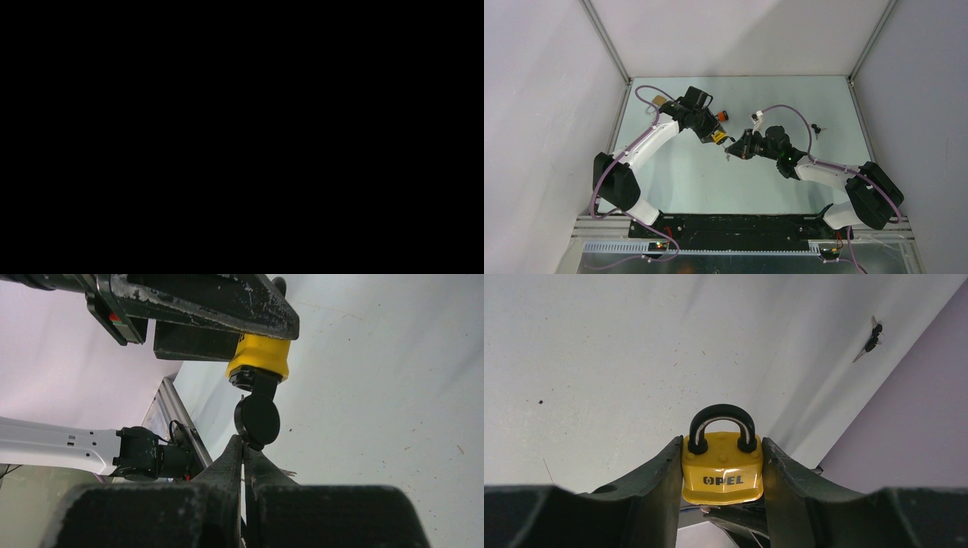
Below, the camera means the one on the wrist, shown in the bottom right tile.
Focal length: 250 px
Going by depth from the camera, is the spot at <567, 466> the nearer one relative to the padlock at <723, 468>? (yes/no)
No

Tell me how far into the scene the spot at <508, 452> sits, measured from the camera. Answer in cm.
24.9 cm or so.

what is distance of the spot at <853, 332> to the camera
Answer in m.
About 0.435 m from the camera.

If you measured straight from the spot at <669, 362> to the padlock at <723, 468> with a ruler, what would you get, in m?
I'd say 0.187 m.

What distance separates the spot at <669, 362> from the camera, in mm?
283 mm, roughly.

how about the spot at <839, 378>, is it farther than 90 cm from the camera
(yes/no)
No

